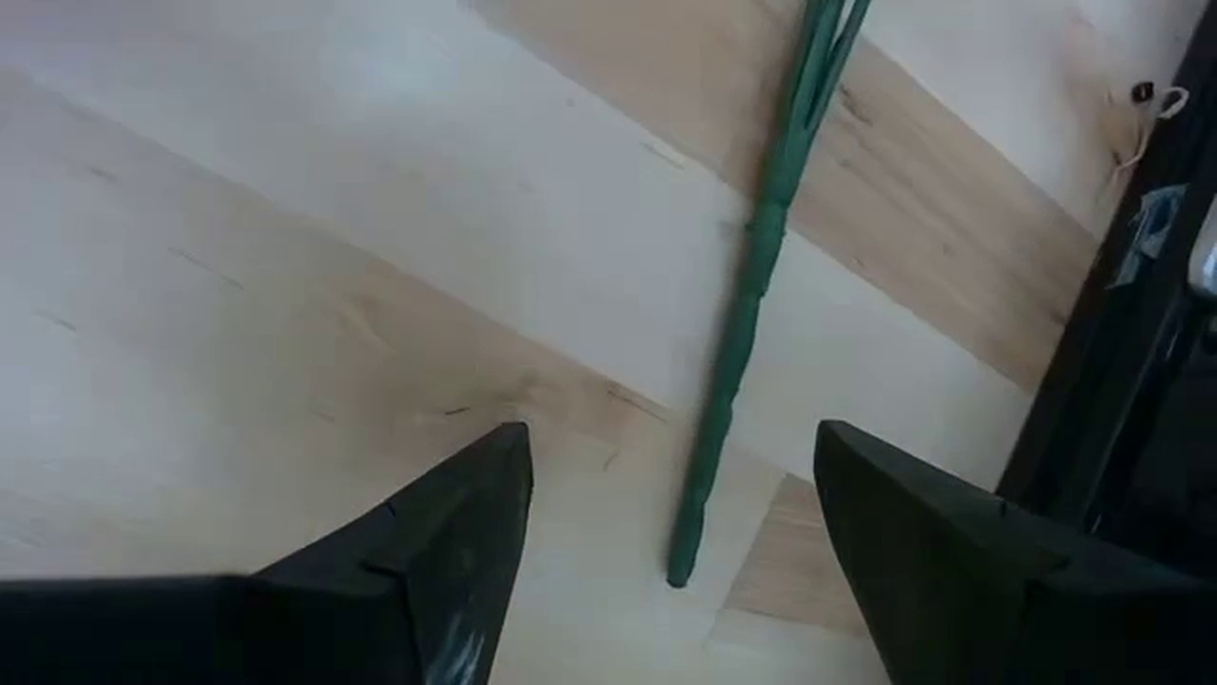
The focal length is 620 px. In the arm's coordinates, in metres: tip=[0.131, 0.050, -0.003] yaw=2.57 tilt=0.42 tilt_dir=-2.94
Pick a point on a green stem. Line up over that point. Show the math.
Green stem: pixel (750, 303)
Going straight down, the gripper lands at: (659, 439)
Gap right in the image ≈ 0.019 m
Gap up in the image ≈ 0.026 m
Image right, in the arm's axes = (cos(yaw), sin(yaw)) = (cos(2.57), sin(2.57)) = (-0.841, 0.541)
Image up, in the arm's axes = (-sin(yaw), cos(yaw)) = (-0.541, -0.841)
Move = gap right · image right + gap up · image up = 0.019 · (-0.841, 0.541) + 0.026 · (-0.541, -0.841) = (-0.030, -0.012) m
Goal = tip + move = (0.131, 0.050) + (-0.030, -0.012) = (0.101, 0.038) m
Distance to move = √((-0.030)² + (-0.012)²) = 0.032 m
Lined up to begin with (within 0.02 m)? 0.032 ≥ 0.02, so no
